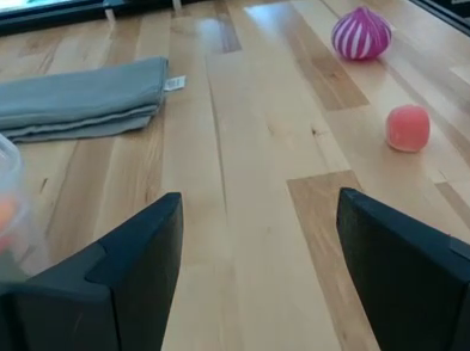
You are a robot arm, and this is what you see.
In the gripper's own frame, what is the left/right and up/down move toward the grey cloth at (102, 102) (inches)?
The in-plane displacement from the gripper axis to the grey cloth at (102, 102) amounts to 4.9 in left and 1.4 in down.

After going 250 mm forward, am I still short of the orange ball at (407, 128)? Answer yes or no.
no

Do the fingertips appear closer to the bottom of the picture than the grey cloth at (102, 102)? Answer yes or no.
Yes.

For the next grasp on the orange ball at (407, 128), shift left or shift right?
I'm going with right.

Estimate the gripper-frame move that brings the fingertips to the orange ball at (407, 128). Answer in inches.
It's 4.6 in right, 1.1 in down and 6.1 in forward.

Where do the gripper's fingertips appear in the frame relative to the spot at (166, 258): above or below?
In the frame, the gripper's fingertips are above the spot at (166, 258).

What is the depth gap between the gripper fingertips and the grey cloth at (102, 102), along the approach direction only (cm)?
26.3 cm more.

